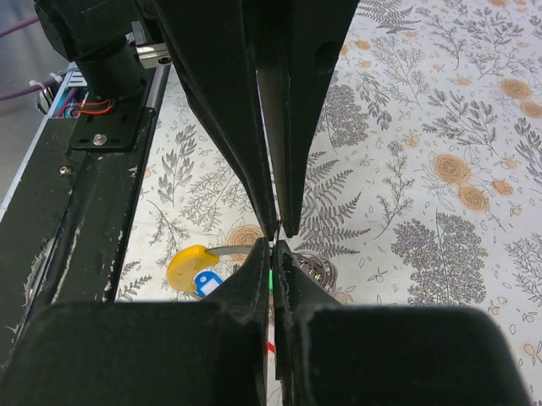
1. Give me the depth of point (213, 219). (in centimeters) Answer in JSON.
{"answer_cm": 32.7}
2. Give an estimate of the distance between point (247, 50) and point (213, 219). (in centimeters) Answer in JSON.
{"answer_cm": 24.8}
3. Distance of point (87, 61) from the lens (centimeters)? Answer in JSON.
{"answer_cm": 34.8}
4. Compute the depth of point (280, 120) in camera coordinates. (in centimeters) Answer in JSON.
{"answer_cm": 11.6}
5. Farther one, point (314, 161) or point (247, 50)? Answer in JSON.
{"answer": "point (314, 161)"}
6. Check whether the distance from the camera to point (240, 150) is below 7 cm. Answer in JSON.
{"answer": false}
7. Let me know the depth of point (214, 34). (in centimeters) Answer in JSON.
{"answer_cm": 8.2}
